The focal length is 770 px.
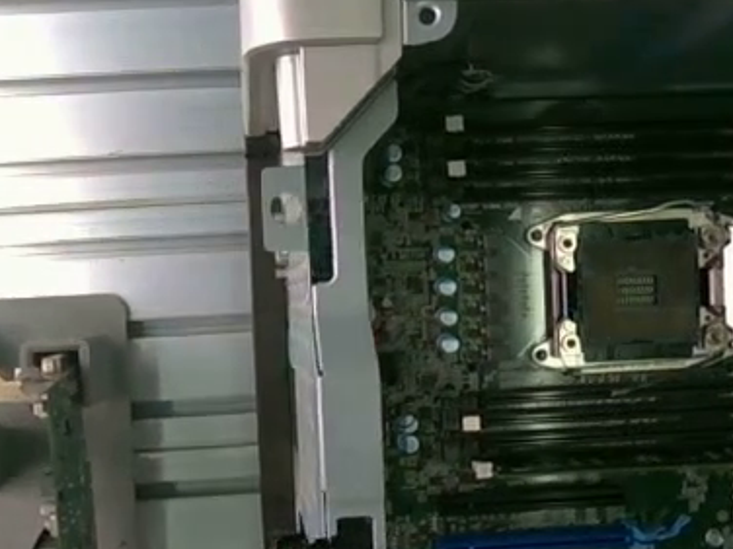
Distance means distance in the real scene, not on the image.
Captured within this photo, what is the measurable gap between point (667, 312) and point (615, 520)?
0.10m

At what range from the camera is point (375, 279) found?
36.1 centimetres

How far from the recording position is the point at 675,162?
0.38m

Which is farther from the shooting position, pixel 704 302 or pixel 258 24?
pixel 704 302

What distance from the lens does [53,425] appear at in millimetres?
274

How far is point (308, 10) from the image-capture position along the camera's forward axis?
0.684ft

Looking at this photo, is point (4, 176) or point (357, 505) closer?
point (357, 505)

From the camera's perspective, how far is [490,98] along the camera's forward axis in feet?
1.20

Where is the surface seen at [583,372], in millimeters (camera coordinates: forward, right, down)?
(372, 101, 47)

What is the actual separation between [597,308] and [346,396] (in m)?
0.20

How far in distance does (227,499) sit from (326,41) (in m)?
0.24

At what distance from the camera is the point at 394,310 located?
36.1 cm

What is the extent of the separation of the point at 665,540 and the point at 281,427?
7.57 inches

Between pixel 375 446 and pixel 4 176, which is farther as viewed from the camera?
pixel 4 176

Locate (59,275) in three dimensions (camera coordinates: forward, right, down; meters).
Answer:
(0.358, -0.148, 0.000)

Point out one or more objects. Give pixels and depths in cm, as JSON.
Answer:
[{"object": "gpu", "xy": [63, 497], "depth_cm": 28.0}]

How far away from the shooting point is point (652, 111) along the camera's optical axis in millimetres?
381

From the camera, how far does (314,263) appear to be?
223mm
